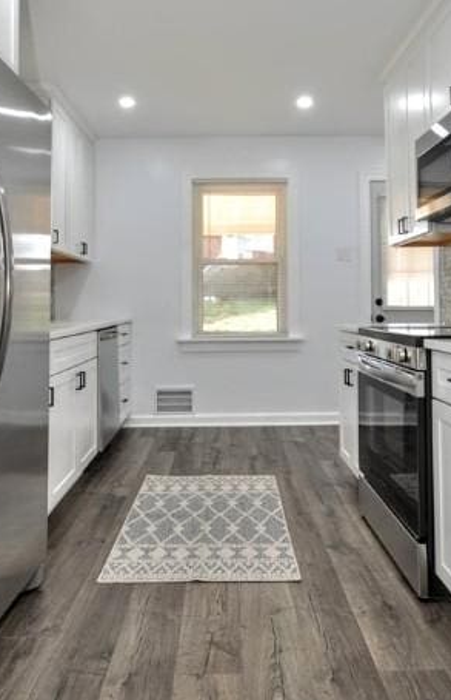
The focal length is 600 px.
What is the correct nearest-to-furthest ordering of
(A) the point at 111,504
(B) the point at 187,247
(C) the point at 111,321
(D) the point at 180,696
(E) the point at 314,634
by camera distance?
(D) the point at 180,696 < (E) the point at 314,634 < (A) the point at 111,504 < (C) the point at 111,321 < (B) the point at 187,247

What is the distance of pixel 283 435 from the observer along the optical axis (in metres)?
4.83

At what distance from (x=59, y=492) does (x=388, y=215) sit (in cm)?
242

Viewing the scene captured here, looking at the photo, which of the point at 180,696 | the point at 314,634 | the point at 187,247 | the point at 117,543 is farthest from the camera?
the point at 187,247

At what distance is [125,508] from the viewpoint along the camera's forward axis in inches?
124

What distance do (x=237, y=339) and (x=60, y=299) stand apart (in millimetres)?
1580

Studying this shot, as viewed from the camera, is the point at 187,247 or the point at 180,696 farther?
the point at 187,247

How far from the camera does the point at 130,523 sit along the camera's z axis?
2.92 metres

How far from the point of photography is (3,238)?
1.67 metres

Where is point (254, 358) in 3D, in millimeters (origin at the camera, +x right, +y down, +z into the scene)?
(250, 59, 5217)

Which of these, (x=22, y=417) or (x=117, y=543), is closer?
(x=22, y=417)

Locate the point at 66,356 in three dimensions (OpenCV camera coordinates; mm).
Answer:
(-804, 28, 3027)

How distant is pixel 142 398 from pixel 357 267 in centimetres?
218

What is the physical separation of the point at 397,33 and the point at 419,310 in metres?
2.54

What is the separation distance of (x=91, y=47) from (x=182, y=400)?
295 cm

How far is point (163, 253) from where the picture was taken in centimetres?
515

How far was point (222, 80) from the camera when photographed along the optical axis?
12.5ft

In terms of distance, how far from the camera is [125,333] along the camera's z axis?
4.85 meters

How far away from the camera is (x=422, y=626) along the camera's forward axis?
2.03 metres

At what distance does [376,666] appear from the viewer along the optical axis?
1809 millimetres

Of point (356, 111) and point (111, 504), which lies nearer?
point (111, 504)

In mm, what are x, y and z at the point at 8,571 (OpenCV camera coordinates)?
(-675, 678, 1912)

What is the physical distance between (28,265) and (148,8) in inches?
64.1
